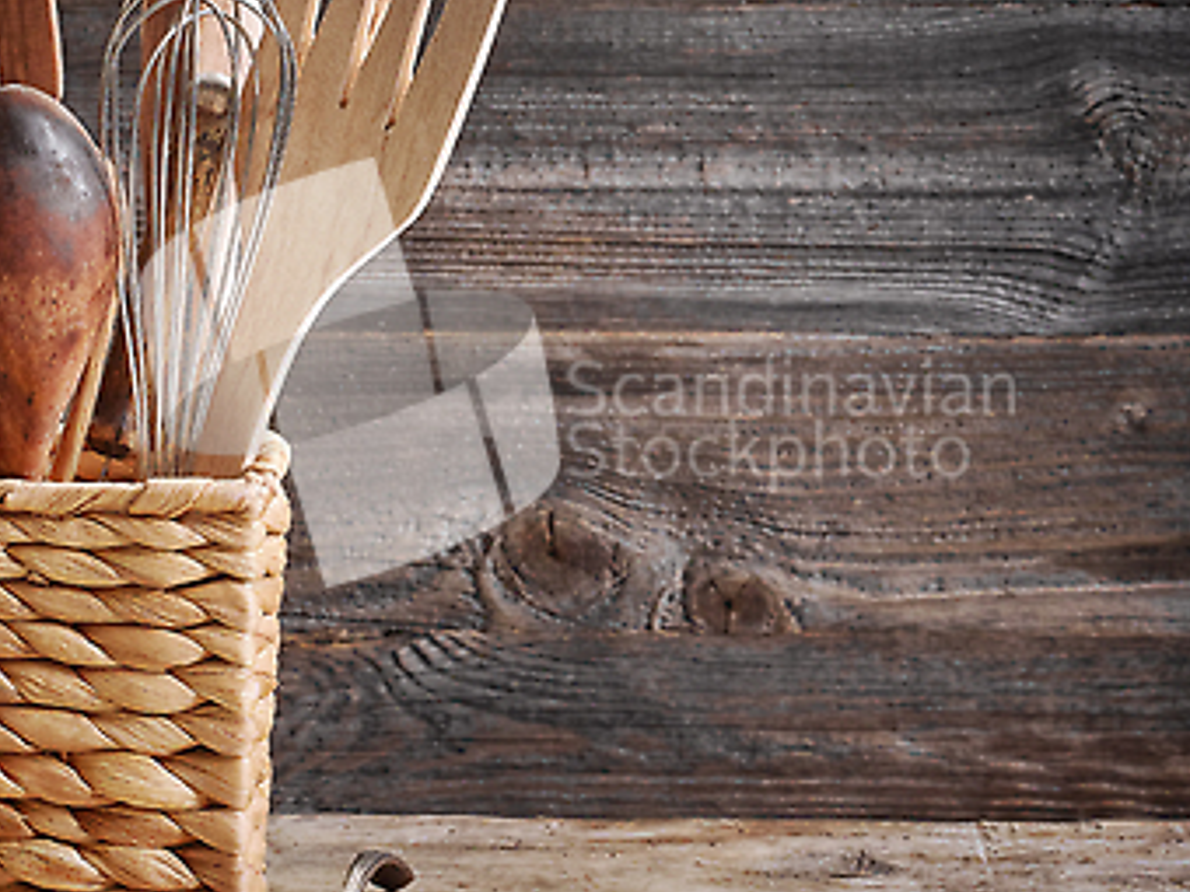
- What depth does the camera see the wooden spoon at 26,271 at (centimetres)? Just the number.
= 67.0
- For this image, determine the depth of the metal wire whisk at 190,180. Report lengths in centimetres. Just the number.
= 74.1
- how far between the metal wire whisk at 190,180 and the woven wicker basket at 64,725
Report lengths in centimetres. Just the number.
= 17.8
